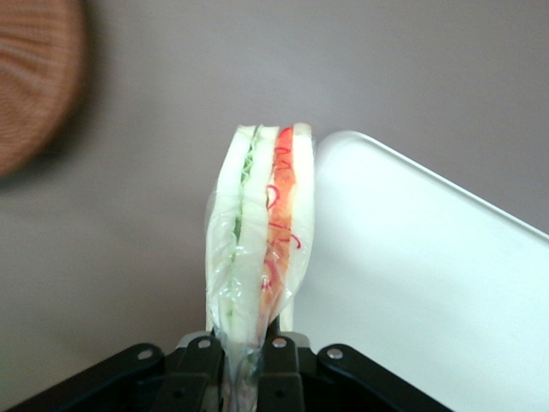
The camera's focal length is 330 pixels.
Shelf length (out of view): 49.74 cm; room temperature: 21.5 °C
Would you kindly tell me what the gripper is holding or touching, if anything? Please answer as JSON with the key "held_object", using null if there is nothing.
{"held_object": "sandwich in clear plastic wrap"}
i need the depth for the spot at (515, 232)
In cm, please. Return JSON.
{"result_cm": 33.3}
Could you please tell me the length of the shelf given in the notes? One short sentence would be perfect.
The shelf's length is given as 49.74 cm.
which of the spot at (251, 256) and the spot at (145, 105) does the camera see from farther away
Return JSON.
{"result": "spot at (145, 105)"}
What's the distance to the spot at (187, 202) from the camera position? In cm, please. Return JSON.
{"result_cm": 35.2}
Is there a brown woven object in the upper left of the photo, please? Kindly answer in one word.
Yes
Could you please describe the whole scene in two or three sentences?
A black gripper at the bottom of the view holds a sandwich in clear plastic wrap, with white bread and green and orange-red fillings, above a plain greyish surface. To the right is a white, tray-like object with a rounded corner. At the upper left, part of a round, brown woven item is visible.
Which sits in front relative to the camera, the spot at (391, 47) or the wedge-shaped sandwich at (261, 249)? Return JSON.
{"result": "wedge-shaped sandwich at (261, 249)"}
